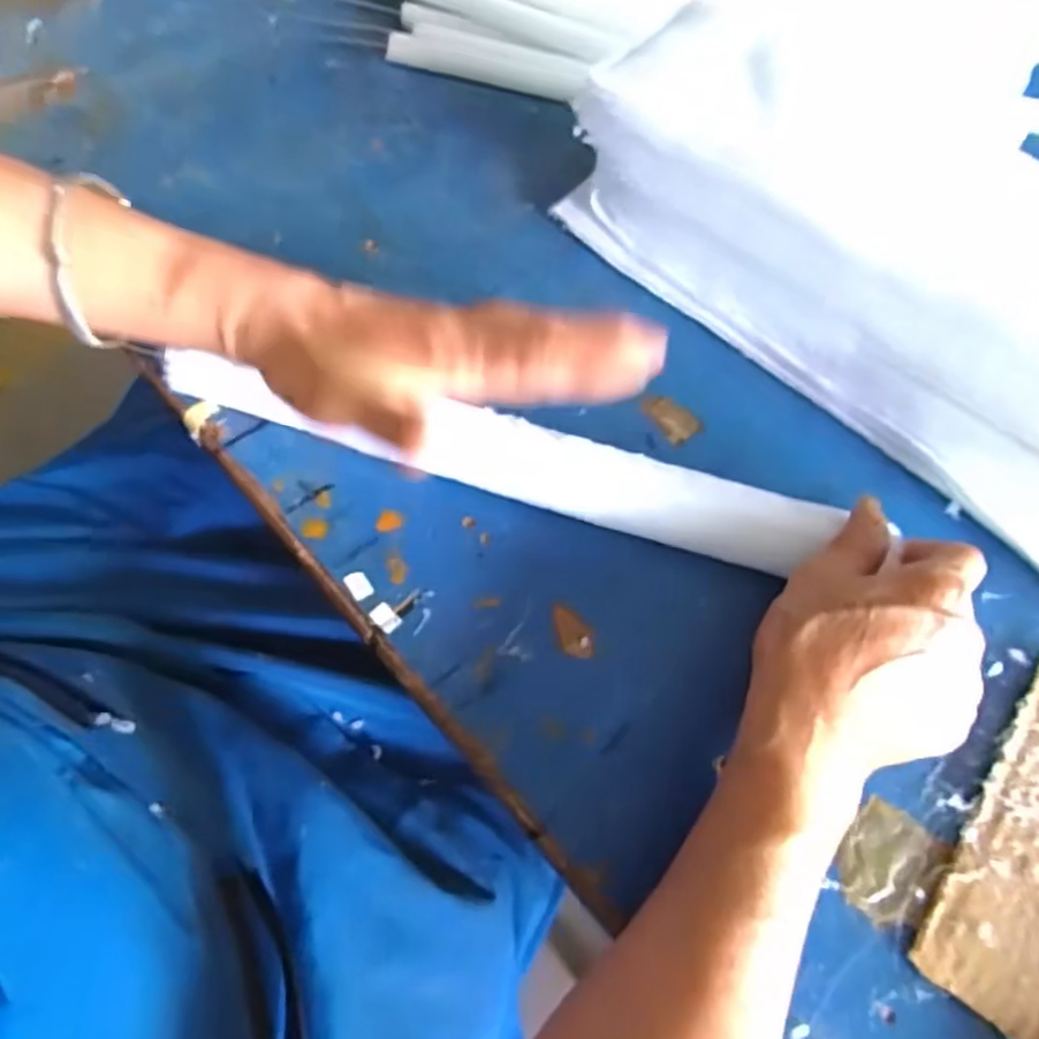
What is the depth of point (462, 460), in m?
0.33
